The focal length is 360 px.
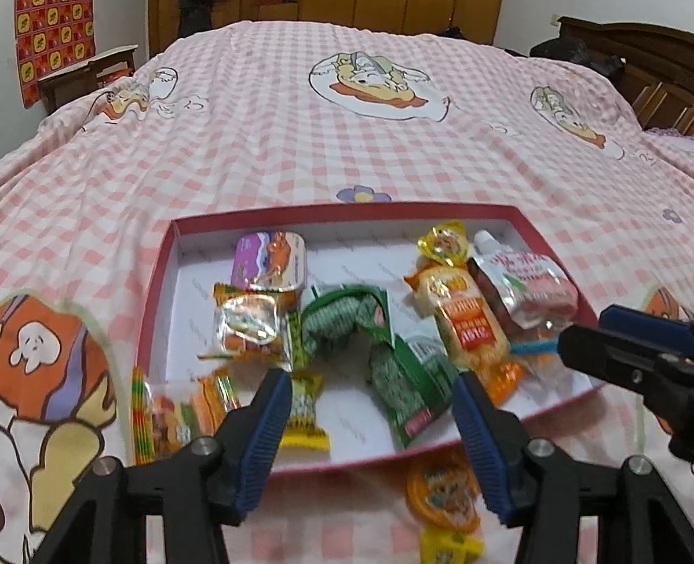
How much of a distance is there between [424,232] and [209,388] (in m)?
0.201

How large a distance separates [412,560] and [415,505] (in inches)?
1.20

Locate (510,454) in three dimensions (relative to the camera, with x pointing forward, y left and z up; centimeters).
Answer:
(6.8, -3.7, -4.0)

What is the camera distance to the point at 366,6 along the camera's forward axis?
2125 mm

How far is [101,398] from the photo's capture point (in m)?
0.162

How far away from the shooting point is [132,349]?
0.556 feet

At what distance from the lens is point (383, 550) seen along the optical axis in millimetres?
134

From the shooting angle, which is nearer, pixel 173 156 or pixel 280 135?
pixel 173 156

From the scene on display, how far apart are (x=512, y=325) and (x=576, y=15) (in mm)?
2432

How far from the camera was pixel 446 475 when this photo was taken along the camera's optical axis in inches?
5.94

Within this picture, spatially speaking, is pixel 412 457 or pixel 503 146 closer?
pixel 412 457

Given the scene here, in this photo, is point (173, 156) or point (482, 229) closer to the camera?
point (482, 229)

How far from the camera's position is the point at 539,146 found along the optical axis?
53.8 centimetres

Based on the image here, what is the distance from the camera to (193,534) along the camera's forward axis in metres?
0.047

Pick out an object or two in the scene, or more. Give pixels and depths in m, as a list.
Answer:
- orange jelly cup [442,492]: 0.143 m
- orange rice-cracker pack [458,318]: 0.203 m
- snack pack [175,411]: 0.145 m
- purple jelly cup [268,261]: 0.226 m
- shallow red box [152,290]: 0.189 m
- pink checked bedspread [384,151]: 0.423 m

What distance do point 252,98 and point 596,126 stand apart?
974 millimetres

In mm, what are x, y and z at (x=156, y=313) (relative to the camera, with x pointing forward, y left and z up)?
(189, 114, -18)

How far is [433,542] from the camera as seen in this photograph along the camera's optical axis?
0.436ft
